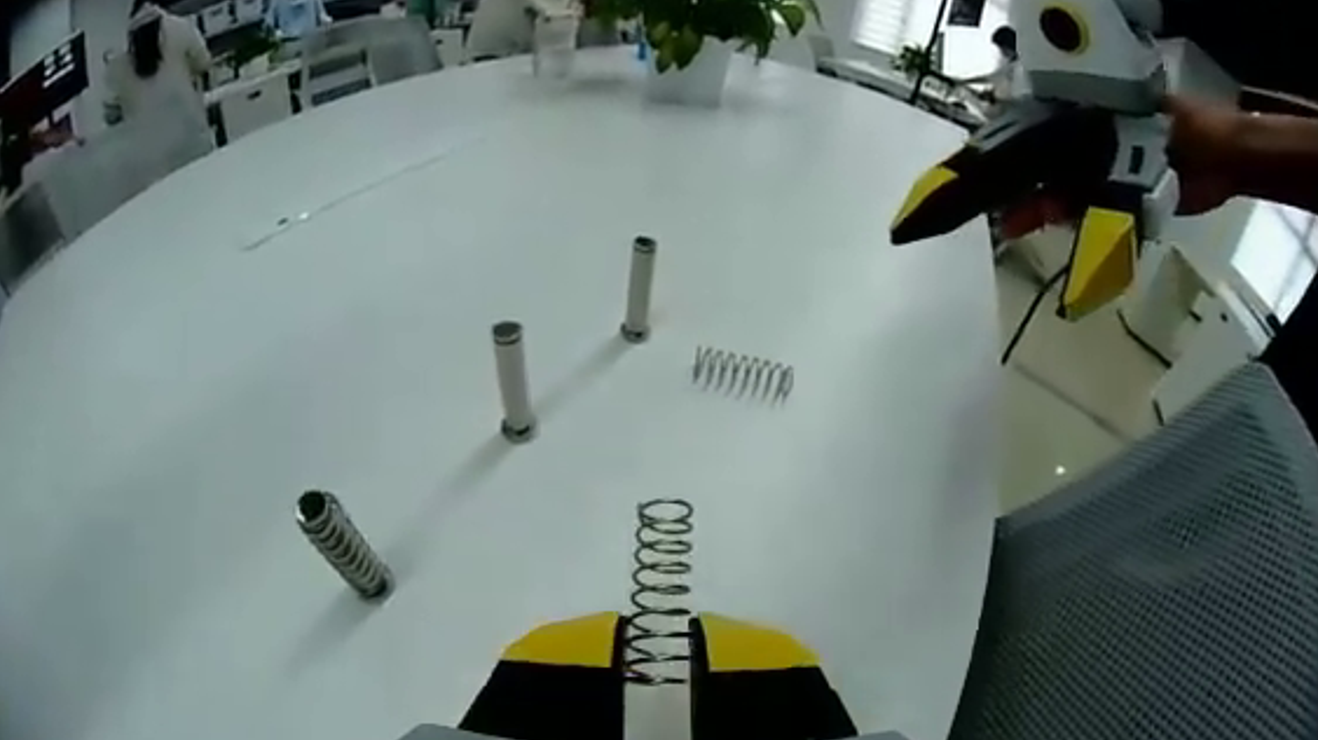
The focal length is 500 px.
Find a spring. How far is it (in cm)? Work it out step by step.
Pixel: (750, 378)
Opposite edges: (693, 365), (791, 386)
Size in the image = √((791 − 693)² + (386 − 365)²) = 100 px
Actual size ≈ 5.4 cm
Depth = focal length × actual size ÷ size in the image = 500 × 5.4 ÷ 100 = 27.0 cm
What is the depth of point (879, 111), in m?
1.090
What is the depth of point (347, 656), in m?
0.133
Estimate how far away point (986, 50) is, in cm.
189.1
